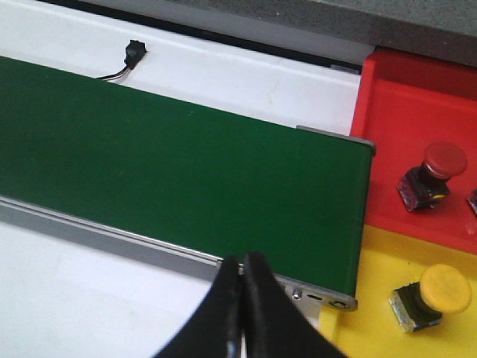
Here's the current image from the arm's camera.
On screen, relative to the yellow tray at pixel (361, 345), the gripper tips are higher.
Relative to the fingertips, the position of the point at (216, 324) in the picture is lower.
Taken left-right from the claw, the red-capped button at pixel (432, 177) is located 17.3 centimetres to the right.
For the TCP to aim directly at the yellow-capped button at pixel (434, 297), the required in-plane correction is 13.8 centimetres to the right and 11.1 centimetres down.
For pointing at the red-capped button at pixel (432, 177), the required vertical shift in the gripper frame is down.
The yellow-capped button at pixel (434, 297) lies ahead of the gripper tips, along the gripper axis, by 14.2 centimetres.
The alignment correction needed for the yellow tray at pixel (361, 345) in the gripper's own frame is 10.0 centimetres to the right and 18.2 centimetres down.
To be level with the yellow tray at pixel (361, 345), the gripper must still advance 16.9 centimetres.
